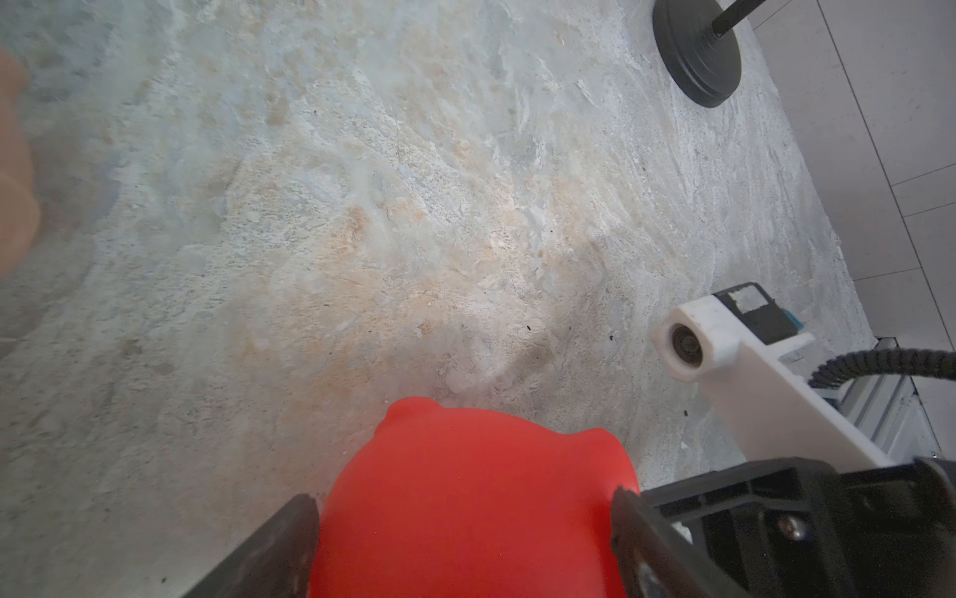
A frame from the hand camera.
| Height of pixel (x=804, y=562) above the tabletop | 109 millimeters. |
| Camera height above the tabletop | 165 millimeters. |
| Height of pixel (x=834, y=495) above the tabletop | 113 millimeters. |
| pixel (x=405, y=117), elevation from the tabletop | 0 millimeters. |
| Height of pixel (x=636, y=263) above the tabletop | 0 millimeters. |
